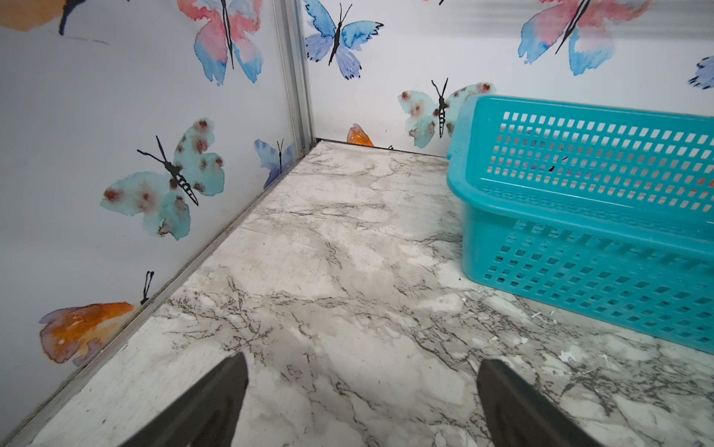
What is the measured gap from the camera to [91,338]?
0.809 ft

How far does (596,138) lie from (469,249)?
251 mm

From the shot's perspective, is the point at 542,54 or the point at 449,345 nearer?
the point at 449,345

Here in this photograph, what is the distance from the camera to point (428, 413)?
0.167m

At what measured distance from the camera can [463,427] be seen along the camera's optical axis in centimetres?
16.2

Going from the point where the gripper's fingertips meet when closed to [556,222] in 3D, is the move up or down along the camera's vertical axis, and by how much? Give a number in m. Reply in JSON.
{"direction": "up", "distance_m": 0.053}

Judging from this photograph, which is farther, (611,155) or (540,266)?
(611,155)

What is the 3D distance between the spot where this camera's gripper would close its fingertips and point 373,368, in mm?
104

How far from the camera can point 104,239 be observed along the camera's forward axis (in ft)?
0.818

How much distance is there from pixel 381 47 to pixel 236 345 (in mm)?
433

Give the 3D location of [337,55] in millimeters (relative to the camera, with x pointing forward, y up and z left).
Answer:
(427, 276, 39)

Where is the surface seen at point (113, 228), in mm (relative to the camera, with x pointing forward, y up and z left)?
(255, 0, 252)

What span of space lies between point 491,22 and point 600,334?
377mm

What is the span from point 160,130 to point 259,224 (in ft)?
0.475

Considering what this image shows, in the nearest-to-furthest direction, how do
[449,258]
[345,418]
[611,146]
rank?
1. [345,418]
2. [449,258]
3. [611,146]

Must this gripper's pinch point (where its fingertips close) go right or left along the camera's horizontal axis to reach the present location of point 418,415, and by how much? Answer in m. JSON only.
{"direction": "right", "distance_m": 0.038}

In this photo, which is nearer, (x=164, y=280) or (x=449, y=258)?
(x=449, y=258)

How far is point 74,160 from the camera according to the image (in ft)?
0.722

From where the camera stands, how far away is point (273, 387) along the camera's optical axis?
0.179 m

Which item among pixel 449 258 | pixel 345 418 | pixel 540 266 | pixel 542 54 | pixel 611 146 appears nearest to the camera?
pixel 345 418

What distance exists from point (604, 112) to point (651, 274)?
23.2cm

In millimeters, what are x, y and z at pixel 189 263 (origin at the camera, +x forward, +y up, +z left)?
(335, -44, 229)

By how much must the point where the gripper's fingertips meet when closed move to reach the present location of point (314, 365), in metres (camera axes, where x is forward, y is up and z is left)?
(0.094, -0.047, 0.035)

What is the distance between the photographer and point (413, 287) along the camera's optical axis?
239mm

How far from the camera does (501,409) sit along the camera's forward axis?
0.261 ft

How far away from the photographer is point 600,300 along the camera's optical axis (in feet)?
0.625

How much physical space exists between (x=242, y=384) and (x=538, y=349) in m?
0.225
